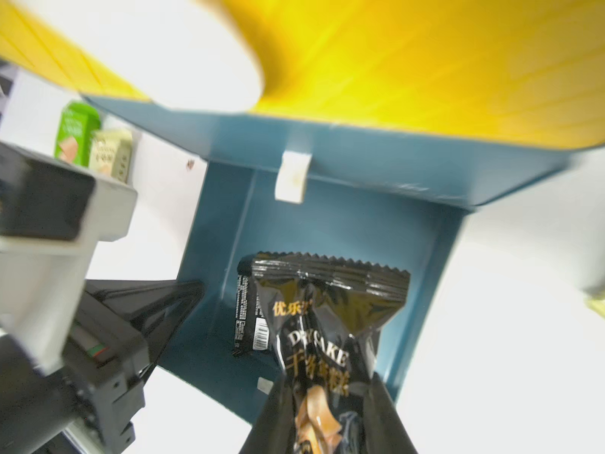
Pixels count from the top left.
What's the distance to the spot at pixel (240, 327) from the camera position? About 0.237 m.
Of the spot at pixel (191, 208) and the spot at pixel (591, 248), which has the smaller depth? It's the spot at pixel (591, 248).
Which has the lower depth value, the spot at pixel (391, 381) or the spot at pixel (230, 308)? That would be the spot at pixel (391, 381).
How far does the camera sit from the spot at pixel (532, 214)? About 0.200 m.
